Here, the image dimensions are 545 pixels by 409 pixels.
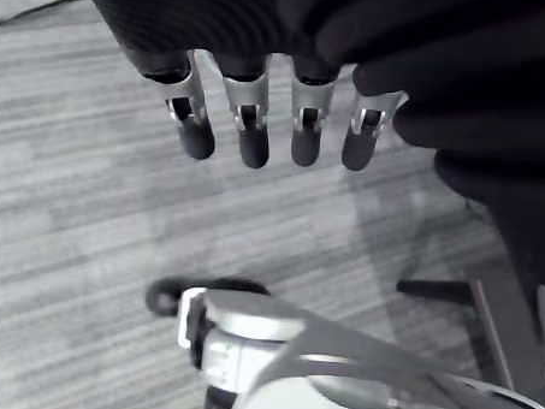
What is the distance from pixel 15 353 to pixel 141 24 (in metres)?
0.565

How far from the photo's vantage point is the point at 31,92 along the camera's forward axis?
54.4 cm

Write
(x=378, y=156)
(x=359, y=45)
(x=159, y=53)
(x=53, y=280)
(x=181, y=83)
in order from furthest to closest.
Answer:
(x=378, y=156), (x=53, y=280), (x=181, y=83), (x=159, y=53), (x=359, y=45)

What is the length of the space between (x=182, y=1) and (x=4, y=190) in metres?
0.569

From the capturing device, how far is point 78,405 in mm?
486

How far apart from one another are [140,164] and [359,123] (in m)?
0.461

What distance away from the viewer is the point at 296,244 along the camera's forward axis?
0.594m

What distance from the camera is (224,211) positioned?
57.6 cm

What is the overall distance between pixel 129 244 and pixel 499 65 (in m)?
0.551

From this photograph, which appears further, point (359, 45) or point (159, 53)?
point (159, 53)

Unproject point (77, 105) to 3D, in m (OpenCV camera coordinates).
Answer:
(-0.291, -0.147, 0.555)

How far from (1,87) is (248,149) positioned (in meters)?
0.518

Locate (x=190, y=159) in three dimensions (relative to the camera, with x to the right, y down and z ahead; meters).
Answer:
(-0.129, -0.071, 0.578)

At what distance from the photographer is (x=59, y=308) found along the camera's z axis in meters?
0.502

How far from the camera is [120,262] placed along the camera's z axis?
1.738 ft

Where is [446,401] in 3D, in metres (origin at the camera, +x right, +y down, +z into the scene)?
(0.067, 0.075, 0.131)

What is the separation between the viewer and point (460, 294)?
1.494ft

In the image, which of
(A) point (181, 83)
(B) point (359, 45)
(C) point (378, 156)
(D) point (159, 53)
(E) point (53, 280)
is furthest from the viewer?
(C) point (378, 156)

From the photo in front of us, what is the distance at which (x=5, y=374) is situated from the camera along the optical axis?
18.69 inches

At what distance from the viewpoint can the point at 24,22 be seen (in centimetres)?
55.9

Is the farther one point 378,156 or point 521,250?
point 378,156

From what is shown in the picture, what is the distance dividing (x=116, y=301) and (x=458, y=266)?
1.928 ft

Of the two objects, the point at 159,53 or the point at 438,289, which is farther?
the point at 438,289
